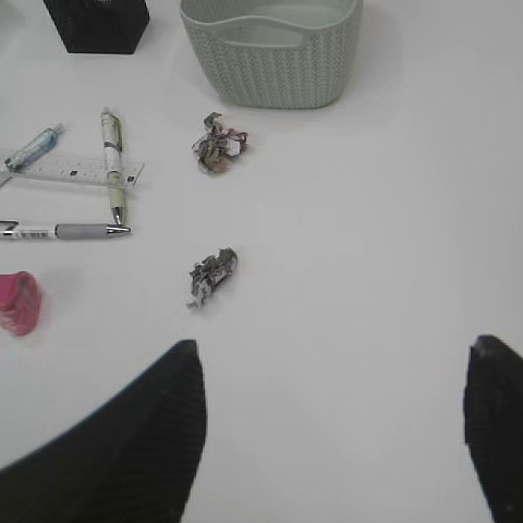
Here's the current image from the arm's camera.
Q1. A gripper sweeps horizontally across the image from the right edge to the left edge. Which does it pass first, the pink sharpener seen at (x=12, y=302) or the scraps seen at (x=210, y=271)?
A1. the scraps

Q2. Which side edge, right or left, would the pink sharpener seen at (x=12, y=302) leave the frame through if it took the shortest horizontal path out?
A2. left

